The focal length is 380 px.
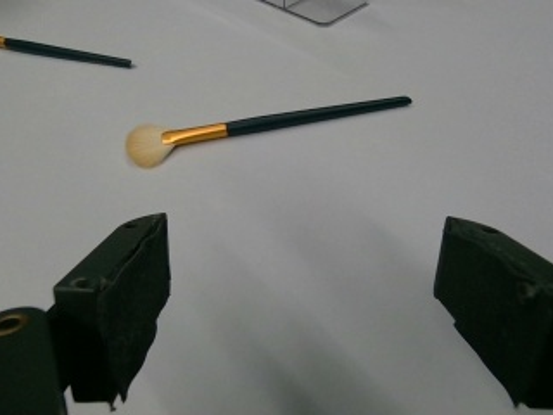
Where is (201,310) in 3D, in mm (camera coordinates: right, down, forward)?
(-30, 41, 149)

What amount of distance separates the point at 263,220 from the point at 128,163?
8.5cm

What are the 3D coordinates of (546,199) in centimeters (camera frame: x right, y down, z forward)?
(12.5, -0.4, 17.7)

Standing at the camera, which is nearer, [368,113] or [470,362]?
[470,362]

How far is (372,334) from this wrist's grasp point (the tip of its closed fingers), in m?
0.057

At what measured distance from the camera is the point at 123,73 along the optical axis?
0.841 ft

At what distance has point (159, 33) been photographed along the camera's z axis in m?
0.289

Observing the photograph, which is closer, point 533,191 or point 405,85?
point 533,191

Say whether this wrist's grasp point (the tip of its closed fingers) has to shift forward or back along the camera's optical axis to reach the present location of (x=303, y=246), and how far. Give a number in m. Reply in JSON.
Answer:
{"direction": "forward", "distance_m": 0.053}

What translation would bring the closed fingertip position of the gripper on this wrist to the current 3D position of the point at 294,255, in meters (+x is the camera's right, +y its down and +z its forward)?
(0.002, 0.012, 0.051)

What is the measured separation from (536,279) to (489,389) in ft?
0.262

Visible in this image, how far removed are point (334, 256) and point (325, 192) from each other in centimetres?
3.6

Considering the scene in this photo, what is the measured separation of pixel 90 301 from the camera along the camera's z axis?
0.064 meters

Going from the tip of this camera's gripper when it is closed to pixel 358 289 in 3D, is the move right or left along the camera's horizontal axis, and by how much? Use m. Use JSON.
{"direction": "right", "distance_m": 0.028}

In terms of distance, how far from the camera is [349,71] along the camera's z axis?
246 mm

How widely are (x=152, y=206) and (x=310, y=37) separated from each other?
17.7cm

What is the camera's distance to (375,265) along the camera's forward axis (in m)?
0.159

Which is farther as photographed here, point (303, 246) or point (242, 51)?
point (242, 51)

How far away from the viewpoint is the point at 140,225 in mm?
89

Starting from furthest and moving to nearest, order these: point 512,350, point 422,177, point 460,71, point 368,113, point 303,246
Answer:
point 460,71 → point 368,113 → point 422,177 → point 303,246 → point 512,350

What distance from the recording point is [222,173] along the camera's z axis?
0.638 feet

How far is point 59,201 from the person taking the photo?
0.615 feet

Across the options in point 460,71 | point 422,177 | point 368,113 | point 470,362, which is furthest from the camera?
point 460,71

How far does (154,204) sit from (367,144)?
115mm

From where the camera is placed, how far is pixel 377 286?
15.3 centimetres

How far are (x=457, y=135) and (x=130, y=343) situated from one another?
194mm

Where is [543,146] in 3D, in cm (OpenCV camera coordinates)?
(13.9, -3.2, 19.8)
